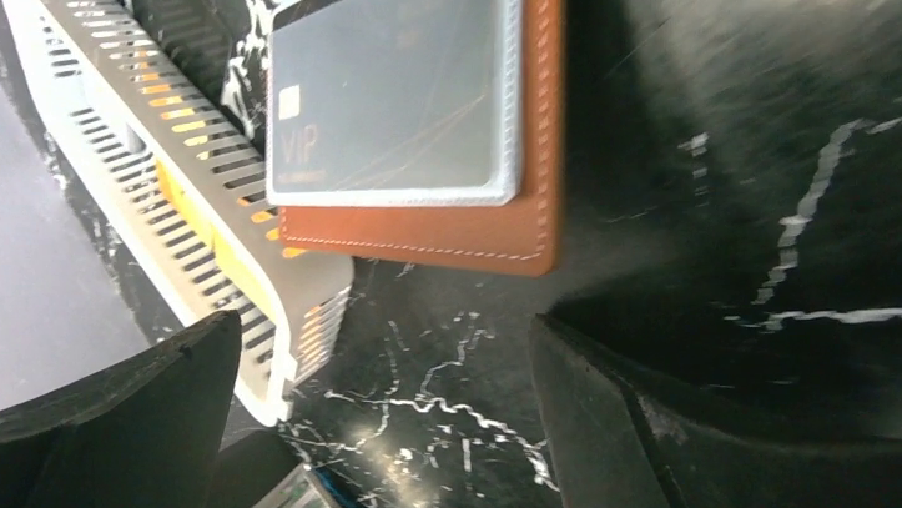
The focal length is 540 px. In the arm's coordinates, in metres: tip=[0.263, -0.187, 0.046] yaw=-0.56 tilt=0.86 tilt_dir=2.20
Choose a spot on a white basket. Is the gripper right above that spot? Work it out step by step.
White basket: at (94, 60)
Where the gripper would land: (461, 276)
Gap right in the picture ≈ -0.174 m
Gap up in the picture ≈ 0.041 m
Picture right, in the arm's axes = (cos(yaw), sin(yaw)) = (cos(-0.56), sin(-0.56)) = (0.847, -0.531)
Picture up, in the arm's axes = (-sin(yaw), cos(yaw)) = (0.531, 0.847)
Move = gap right · picture right + gap up · picture up = -0.174 · (0.847, -0.531) + 0.041 · (0.531, 0.847) = (-0.126, 0.127) m
Goal = tip + move = (0.263, -0.187) + (-0.126, 0.127) = (0.137, -0.060) m
Length of the move = √((-0.126)² + 0.127²) = 0.179 m
Lined up (within 0.02 m)? 0.179 ≥ 0.02, so no
